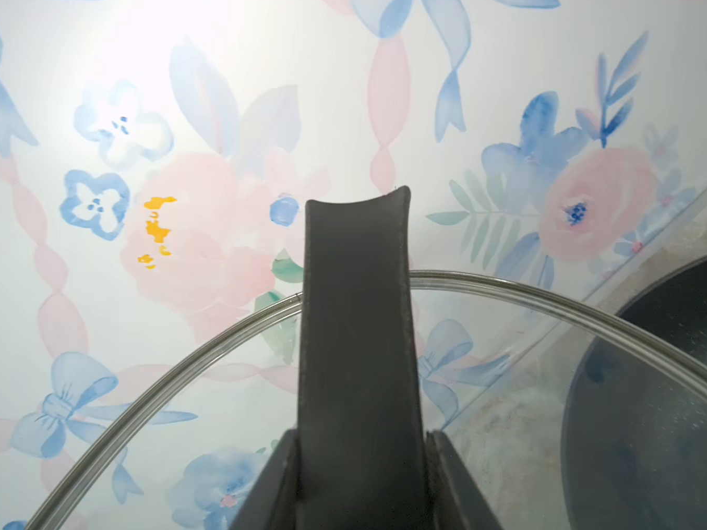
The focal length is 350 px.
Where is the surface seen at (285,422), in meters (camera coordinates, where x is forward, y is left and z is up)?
(0.457, 0.084, -0.186)

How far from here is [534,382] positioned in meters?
0.423

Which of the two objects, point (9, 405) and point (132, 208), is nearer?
point (132, 208)

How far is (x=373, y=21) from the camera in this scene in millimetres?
319

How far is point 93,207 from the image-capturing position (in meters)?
0.344

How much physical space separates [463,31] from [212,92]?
0.805 feet

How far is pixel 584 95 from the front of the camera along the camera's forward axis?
0.365 m

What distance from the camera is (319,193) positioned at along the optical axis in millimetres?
367

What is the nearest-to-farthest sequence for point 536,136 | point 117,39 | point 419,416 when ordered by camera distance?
point 419,416 < point 117,39 < point 536,136

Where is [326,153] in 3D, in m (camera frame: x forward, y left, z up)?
(0.355, 0.027, 0.106)

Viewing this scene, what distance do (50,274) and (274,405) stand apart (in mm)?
265

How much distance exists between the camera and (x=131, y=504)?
1.522 ft

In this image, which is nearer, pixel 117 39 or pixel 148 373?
pixel 117 39

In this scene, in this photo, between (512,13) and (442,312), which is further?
(442,312)

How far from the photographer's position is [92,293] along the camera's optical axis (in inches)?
14.62

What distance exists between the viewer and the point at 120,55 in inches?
12.03

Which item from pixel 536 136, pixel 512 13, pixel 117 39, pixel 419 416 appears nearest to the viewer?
pixel 419 416

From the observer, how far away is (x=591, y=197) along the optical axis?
0.409 meters

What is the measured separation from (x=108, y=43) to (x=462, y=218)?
367 mm

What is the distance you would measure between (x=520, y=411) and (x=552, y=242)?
0.196 m

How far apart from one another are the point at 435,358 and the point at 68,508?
14.77 inches

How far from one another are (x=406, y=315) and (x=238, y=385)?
1.294 ft

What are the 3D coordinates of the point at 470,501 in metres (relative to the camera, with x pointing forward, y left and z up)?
(0.068, -0.023, -0.043)
